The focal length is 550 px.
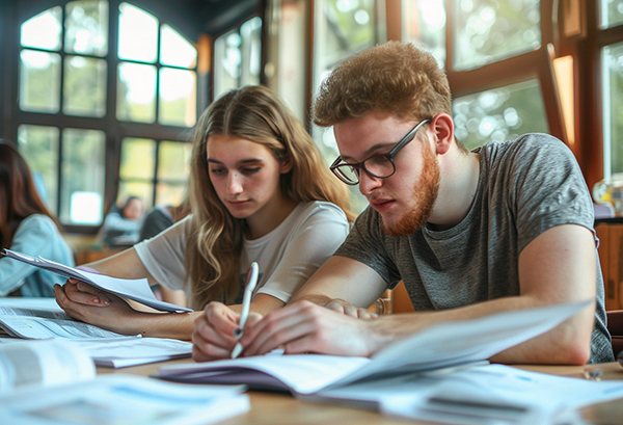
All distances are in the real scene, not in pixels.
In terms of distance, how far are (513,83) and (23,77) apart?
5.44m

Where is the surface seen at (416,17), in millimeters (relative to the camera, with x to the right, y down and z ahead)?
(764, -1416, 3998)

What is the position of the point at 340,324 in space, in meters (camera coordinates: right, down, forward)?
(0.04, 0.15, 0.76)

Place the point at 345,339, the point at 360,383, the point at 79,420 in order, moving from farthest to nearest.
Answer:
the point at 345,339 → the point at 360,383 → the point at 79,420

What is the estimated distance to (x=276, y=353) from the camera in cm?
74

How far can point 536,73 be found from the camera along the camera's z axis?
3.01 metres

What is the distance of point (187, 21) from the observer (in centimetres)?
687

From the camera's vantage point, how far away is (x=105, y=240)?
227 inches

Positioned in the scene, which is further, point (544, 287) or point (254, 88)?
point (254, 88)

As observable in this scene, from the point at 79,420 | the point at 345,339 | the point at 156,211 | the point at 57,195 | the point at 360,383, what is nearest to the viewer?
the point at 79,420

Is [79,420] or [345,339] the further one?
[345,339]

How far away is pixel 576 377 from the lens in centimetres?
71

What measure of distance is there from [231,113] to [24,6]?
5.88 meters

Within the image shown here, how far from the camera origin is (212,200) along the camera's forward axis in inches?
70.1

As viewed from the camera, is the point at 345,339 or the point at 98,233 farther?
the point at 98,233

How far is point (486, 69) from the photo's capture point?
3342 mm

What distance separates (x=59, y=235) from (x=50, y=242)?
0.10 meters

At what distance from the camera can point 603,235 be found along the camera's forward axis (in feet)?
5.57

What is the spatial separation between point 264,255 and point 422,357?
1111mm

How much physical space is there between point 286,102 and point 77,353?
1354 mm

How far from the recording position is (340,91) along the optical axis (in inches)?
45.3

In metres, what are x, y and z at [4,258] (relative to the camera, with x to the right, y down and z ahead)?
(-1.35, 0.20, 2.42)

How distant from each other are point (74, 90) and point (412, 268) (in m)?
6.08
